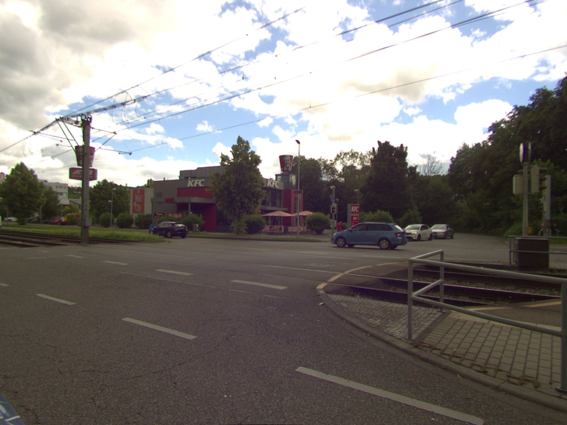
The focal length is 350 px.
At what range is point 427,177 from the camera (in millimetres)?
71855

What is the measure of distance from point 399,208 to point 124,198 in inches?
2046

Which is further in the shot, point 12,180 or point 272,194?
point 12,180

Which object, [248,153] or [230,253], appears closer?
[230,253]

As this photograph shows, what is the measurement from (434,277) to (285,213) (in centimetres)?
4715

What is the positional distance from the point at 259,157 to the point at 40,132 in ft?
61.6

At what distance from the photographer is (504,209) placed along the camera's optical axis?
46359 millimetres

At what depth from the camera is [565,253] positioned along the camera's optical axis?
10.3 metres

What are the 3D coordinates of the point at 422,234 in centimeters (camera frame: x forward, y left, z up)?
(1870, -718, -112)

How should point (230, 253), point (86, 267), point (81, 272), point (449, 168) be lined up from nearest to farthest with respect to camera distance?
point (81, 272)
point (86, 267)
point (230, 253)
point (449, 168)

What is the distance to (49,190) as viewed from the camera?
7605cm

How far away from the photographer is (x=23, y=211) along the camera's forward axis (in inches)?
2573

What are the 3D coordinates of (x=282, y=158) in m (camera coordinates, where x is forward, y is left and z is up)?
(58.37, 0.11, 8.66)

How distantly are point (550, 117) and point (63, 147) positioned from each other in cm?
4170

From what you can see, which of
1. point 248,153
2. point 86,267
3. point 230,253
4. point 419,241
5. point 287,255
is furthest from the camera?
point 248,153

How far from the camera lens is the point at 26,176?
65662mm

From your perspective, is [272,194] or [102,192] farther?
[102,192]

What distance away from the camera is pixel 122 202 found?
67085mm

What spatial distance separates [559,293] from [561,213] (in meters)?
29.4

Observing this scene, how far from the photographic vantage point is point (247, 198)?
111ft

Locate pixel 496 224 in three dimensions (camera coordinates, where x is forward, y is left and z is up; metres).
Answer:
(50.52, -29.31, -1.63)

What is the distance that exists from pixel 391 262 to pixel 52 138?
18.4 metres

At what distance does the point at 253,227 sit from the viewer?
38.2 meters
